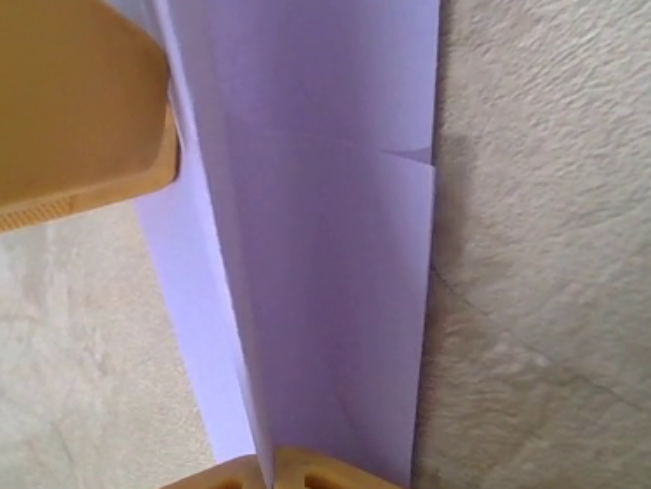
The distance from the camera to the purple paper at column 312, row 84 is nine centimetres.
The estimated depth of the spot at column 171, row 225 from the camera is thirteen centimetres.
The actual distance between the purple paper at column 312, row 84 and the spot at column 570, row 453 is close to five centimetres.
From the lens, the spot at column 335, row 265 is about nine centimetres away.
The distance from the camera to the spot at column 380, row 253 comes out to eight centimetres.
